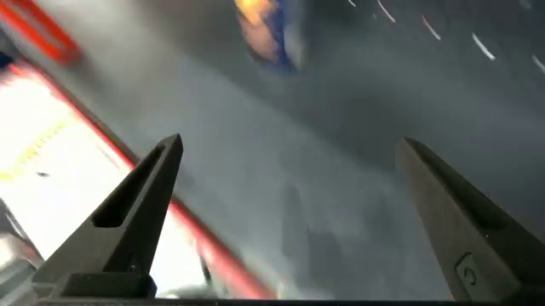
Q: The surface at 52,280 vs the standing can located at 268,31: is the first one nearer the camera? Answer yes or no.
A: yes
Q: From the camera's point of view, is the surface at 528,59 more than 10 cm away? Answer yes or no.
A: yes
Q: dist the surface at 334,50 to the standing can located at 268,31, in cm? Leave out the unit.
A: 10.9
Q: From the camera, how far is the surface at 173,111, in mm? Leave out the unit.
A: 351
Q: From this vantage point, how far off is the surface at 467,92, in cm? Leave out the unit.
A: 31.0
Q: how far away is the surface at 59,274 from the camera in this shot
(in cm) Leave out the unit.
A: 6.2
